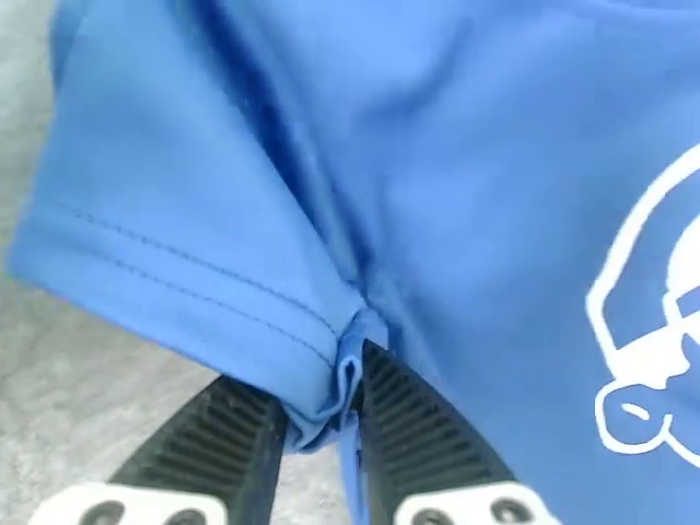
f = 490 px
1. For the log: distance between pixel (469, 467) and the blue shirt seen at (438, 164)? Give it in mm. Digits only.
82
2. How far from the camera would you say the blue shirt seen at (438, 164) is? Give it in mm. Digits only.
138
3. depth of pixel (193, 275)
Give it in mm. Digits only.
104
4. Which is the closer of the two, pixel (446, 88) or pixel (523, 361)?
pixel (446, 88)
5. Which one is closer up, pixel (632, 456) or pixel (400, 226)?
pixel (400, 226)
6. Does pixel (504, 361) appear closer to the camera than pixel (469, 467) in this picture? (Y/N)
N.
